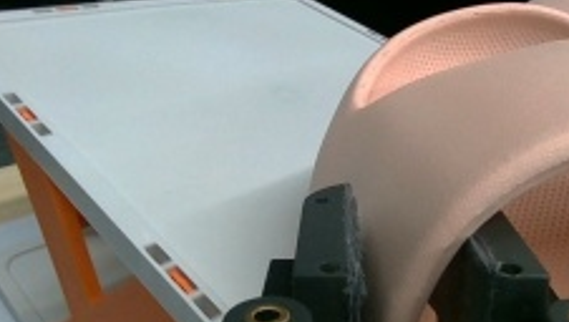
- Depth check: which is nearer the camera, the spot at (21,144) or the spot at (273,89)? Reply in plain English.
- Pretty sure it's the spot at (21,144).
- What's the distance to the spot at (33,38) from the camera position? [inches] Roughly is fine. Reply in plain English.
- 12 inches or so.
- Can you tell how much farther the camera is from the spot at (71,192) than from the spot at (429,232)? [inches] Roughly is fine. Reply in plain English.
- By about 5 inches.
